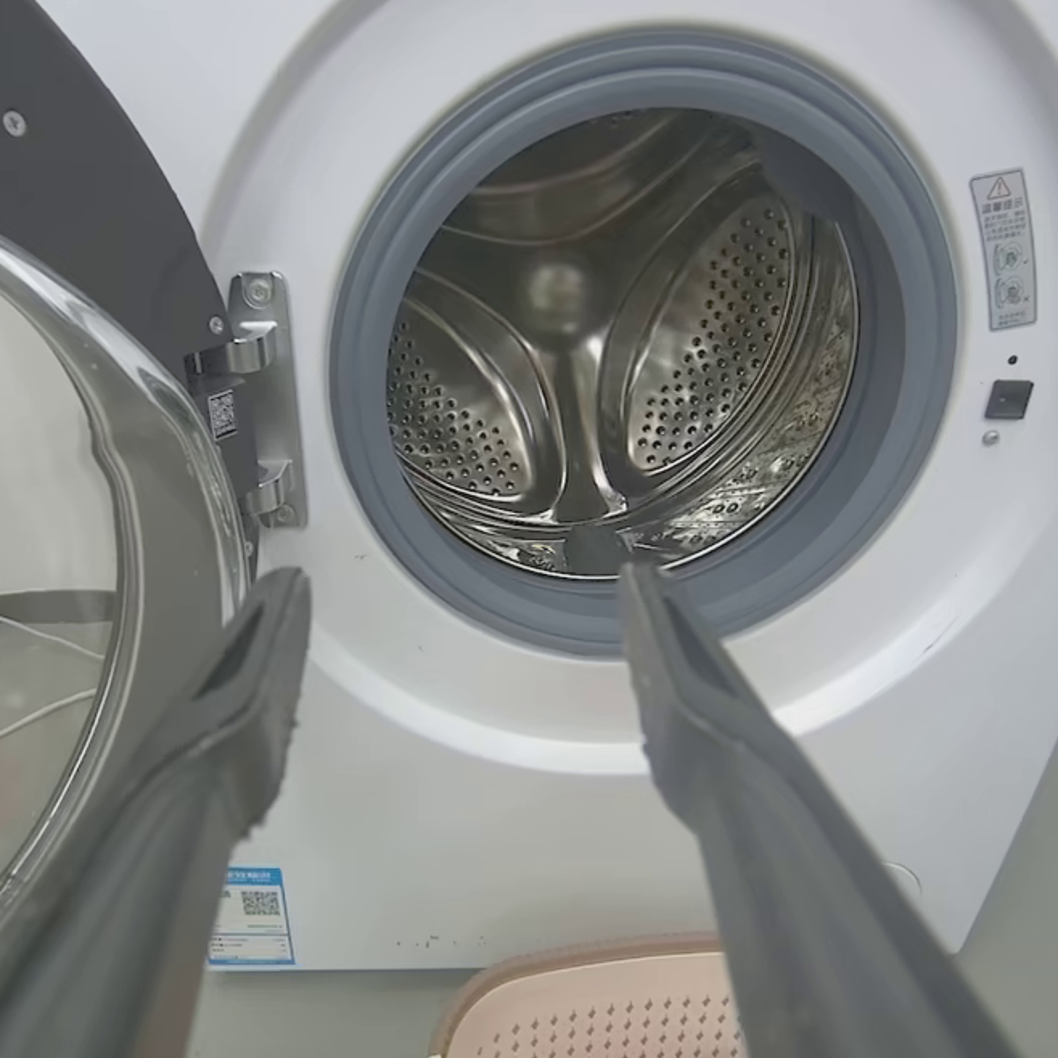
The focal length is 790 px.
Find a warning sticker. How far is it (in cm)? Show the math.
Pixel: (996, 188)
Endpoints: (997, 172), (1016, 325)
Size in the image = √((1016 - 997)² + (325 - 172)²) = 154 px
Real size ≈ 8.1 cm
Distance from the camera = focal length · real size / size in the image = 790 · 8.1 / 154 = 41.6 cm
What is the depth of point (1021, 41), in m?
0.350
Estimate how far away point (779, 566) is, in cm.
48.8
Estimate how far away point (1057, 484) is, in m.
0.445
